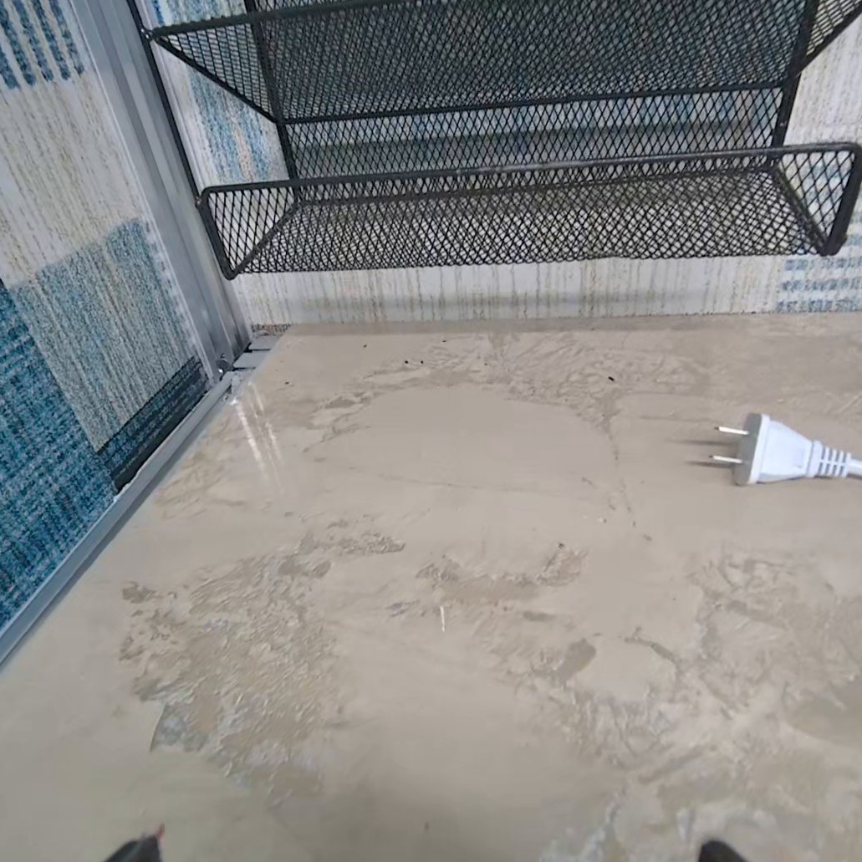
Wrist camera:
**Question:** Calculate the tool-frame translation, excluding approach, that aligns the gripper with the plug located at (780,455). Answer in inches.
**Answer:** Right by 7.0 inches, down by 1.2 inches.

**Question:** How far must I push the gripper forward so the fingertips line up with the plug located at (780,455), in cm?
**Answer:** About 19.8 centimetres.

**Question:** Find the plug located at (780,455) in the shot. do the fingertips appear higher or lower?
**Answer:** Lower.

